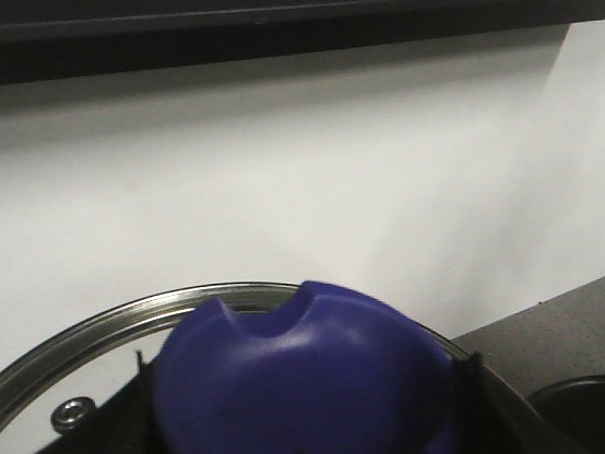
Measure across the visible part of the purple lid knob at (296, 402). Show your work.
Real size: about 5.6 cm
Opposite edges: (154, 402), (453, 402)
Size in pixels = 453 - 154 = 299 px
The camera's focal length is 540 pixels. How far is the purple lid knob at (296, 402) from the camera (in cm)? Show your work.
Distance from the camera = focal length * real size / size in pixels = 540 * 5.6 / 299 = 10.1 cm
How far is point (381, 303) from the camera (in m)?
0.118
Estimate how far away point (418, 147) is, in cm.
42.7
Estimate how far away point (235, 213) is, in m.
0.367
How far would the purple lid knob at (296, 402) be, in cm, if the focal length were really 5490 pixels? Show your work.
Distance from the camera = focal length * real size / size in pixels = 5490 * 5.6 / 299 = 102.8 cm
